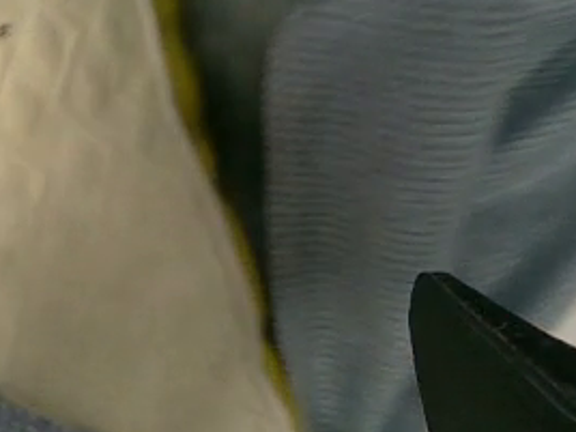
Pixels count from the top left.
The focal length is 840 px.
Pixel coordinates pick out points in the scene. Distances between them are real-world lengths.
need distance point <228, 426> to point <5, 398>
52 mm
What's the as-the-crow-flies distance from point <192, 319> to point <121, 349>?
18 mm
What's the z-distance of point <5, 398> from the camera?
172 mm
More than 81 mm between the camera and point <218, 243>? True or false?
True
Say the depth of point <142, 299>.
182 mm
